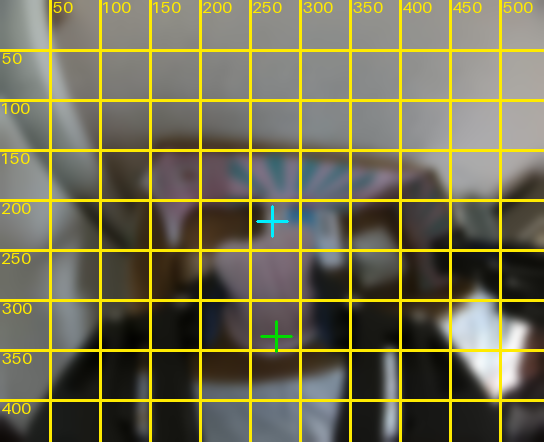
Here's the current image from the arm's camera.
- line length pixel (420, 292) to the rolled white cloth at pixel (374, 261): 10.3 centimeters
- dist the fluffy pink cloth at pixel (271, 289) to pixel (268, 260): 1.4 centimeters
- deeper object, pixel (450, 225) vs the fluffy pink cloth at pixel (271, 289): pixel (450, 225)
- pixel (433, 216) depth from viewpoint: 23.9 centimeters
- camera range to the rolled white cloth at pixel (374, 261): 24.2 centimeters
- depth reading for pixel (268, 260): 10.2 centimeters
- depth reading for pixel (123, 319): 6.3 centimeters
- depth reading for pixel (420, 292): 25.4 centimeters
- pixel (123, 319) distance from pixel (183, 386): 3.7 centimeters
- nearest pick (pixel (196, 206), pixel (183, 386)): pixel (183, 386)
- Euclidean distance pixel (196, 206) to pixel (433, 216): 29.9 centimeters
